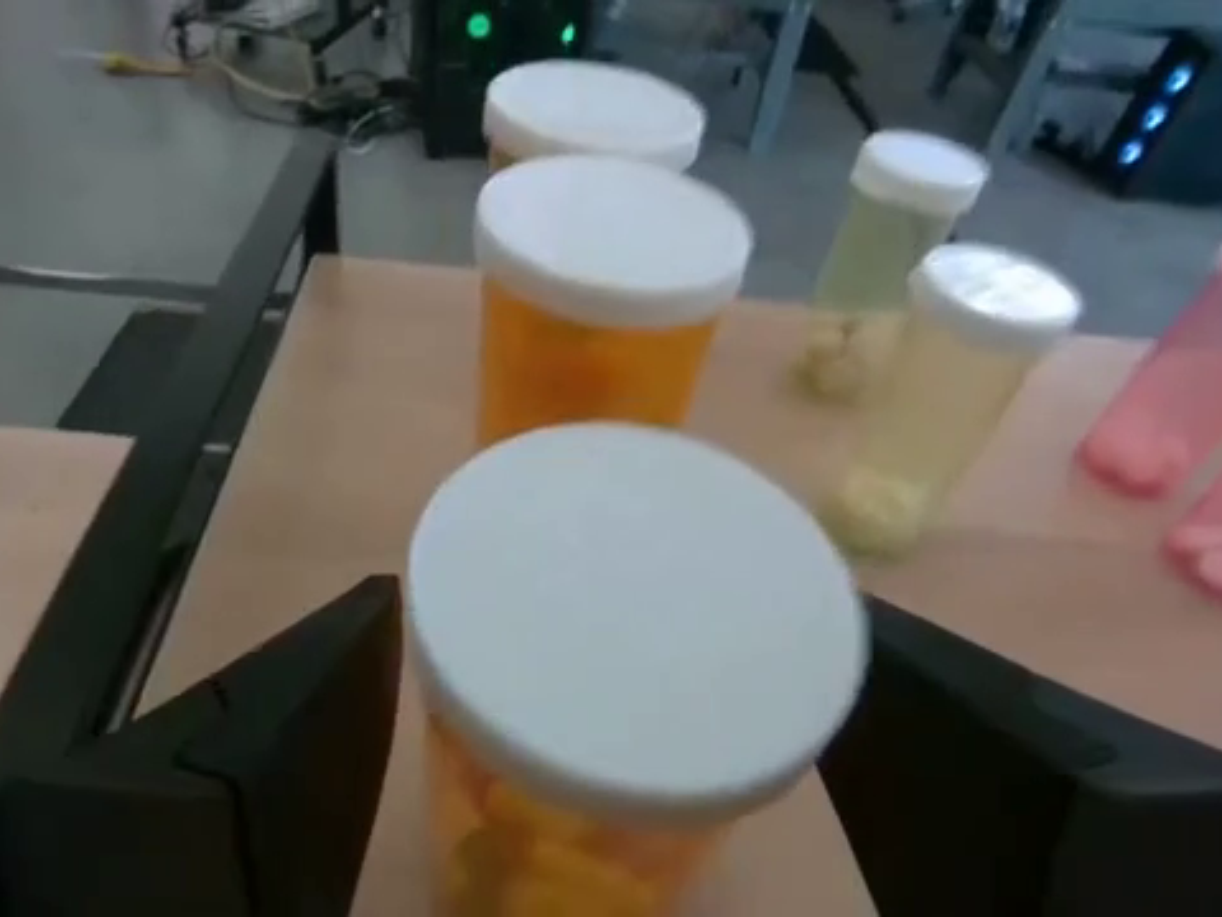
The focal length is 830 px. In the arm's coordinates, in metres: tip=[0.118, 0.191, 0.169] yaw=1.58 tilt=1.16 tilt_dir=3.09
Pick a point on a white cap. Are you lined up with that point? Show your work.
White cap: at (640, 632)
Where the gripper would land if lowered vertically: (591, 610)
Error right in the picture ≈ -0.002 m
Error up in the picture ≈ -0.021 m
Picture right, in the arm's axes = (cos(yaw), sin(yaw)) = (cos(1.58), sin(1.58)) = (-0.009, 1.000)
Picture up, in the arm's axes = (-sin(yaw), cos(yaw)) = (-1.000, -0.009)
Move = error right × picture right + error up × picture up = -0.002 × (-0.009, 1.000) + (-0.021) × (-1.000, -0.009) = (0.021, -0.002) m
New position = tip + move = (0.118, 0.191) + (0.021, -0.002) = (0.139, 0.189) m
Length of the move = √(0.021² + (-0.002)²) = 0.021 m
Lined up (within 0.02 m)? 0.021 ≥ 0.02, so no
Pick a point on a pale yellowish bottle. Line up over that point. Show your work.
Pale yellowish bottle: at (996, 306)
Where the gripper would land if lowered vertically: (591, 610)
Error right in the picture ≈ 0.067 m
Error up in the picture ≈ 0.051 m
Picture right, in the arm's axes = (cos(yaw), sin(yaw)) = (cos(1.58), sin(1.58)) = (-0.009, 1.000)
Picture up, in the arm's axes = (-sin(yaw), cos(yaw)) = (-1.000, -0.009)
Move = error right × picture right + error up × picture up = 0.067 × (-0.009, 1.000) + 0.051 × (-1.000, -0.009) = (-0.052, 0.067) m
New position = tip + move = (0.118, 0.191) + (-0.052, 0.067) = (0.066, 0.258) m
Length of the move = √((-0.052)² + 0.067²) = 0.085 m
Lined up before moving (within 0.02 m)? 0.085 ≥ 0.02, so no
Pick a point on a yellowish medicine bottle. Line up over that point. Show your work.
Yellowish medicine bottle: at (566, 105)
Where the gripper would land if lowered vertically: (591, 610)
Error right in the picture ≈ -0.004 m
Error up in the picture ≈ 0.106 m
Picture right, in the arm's axes = (cos(yaw), sin(yaw)) = (cos(1.58), sin(1.58)) = (-0.009, 1.000)
Picture up, in the arm's axes = (-sin(yaw), cos(yaw)) = (-1.000, -0.009)
Move = error right × picture right + error up × picture up = -0.004 × (-0.009, 1.000) + 0.106 × (-1.000, -0.009) = (-0.106, -0.005) m
New position = tip + move = (0.118, 0.191) + (-0.106, -0.005) = (0.012, 0.186) m
Length of the move = √((-0.106)² + (-0.005)²) = 0.106 m
Lined up before moving (within 0.02 m)? 0.106 ≥ 0.02, so no
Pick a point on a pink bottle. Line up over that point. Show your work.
Pink bottle: at (1210, 370)
Where the gripper would land if lowered vertically: (591, 610)
Error right in the picture ≈ 0.139 m
Error up in the picture ≈ 0.074 m
Picture right, in the arm's axes = (cos(yaw), sin(yaw)) = (cos(1.58), sin(1.58)) = (-0.009, 1.000)
Picture up, in the arm's axes = (-sin(yaw), cos(yaw)) = (-1.000, -0.009)
Move = error right × picture right + error up × picture up = 0.139 × (-0.009, 1.000) + 0.074 × (-1.000, -0.009) = (-0.075, 0.138) m
New position = tip + move = (0.118, 0.191) + (-0.075, 0.138) = (0.043, 0.329) m
Length of the move = √((-0.075)² + 0.138²) = 0.157 m
Lined up before moving (within 0.02 m)? 0.157 ≥ 0.02, so no
